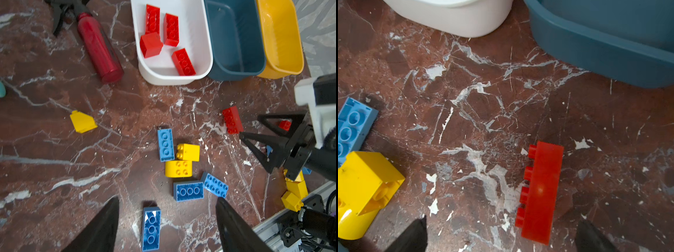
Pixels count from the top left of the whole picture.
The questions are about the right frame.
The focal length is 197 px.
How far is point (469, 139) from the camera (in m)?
0.186
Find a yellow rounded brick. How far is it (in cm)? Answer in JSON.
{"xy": [356, 192], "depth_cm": 15.9}
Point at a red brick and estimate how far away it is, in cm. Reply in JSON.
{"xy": [541, 192], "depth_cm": 14.1}
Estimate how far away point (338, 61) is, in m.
0.225
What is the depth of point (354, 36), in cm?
22.8
